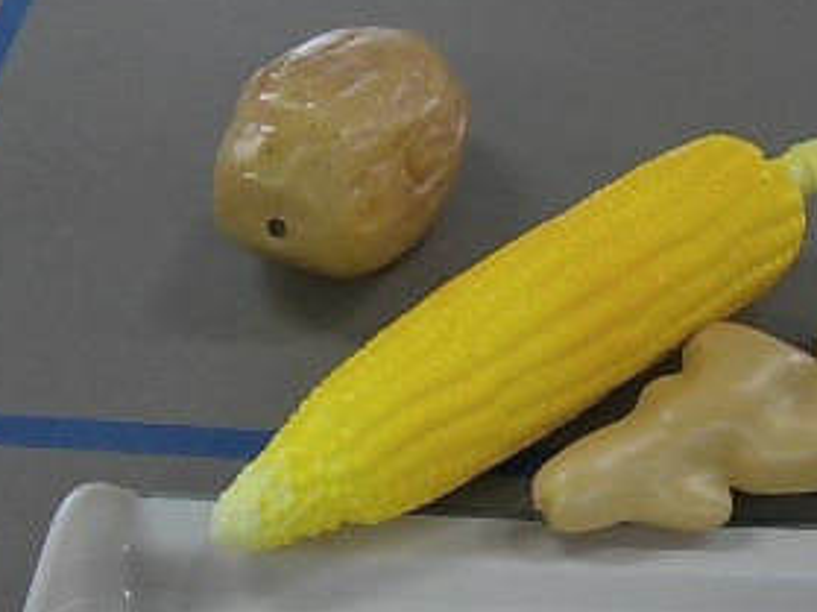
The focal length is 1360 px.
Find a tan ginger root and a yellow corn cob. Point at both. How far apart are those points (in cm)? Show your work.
Tan ginger root: pixel (762, 417), depth ≈ 33.6 cm
Yellow corn cob: pixel (598, 291), depth ≈ 33.6 cm
Offset in the image plane ≈ 5.1 cm
Depth offset = 33.6 − 33.6 = 0.0 cm
Total distance = √(offset in the image plane² + depth offset²) = √(5.1² + 0.0²) = 5.1 cm
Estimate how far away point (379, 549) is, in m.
0.33
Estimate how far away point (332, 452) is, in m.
0.31
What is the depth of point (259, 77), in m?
0.38
